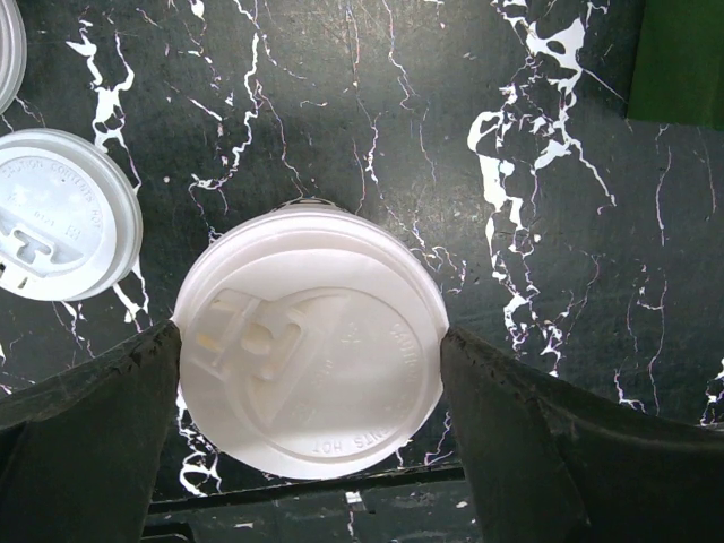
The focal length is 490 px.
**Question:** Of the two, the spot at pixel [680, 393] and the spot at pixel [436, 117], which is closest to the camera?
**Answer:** the spot at pixel [436, 117]

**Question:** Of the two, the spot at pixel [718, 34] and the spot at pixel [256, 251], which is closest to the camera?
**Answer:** the spot at pixel [256, 251]

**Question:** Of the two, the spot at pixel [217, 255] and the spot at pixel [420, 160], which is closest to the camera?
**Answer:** the spot at pixel [217, 255]

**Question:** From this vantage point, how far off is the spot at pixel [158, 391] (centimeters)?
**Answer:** around 12.5 cm

